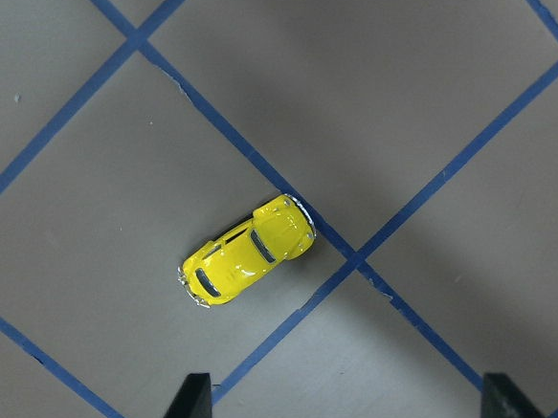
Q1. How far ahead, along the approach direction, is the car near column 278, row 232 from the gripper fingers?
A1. Approx. 175 millimetres

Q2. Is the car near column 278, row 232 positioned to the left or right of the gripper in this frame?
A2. Left

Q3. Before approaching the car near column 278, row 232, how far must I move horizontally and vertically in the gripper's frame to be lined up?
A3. Left by 36 millimetres, then up by 33 millimetres

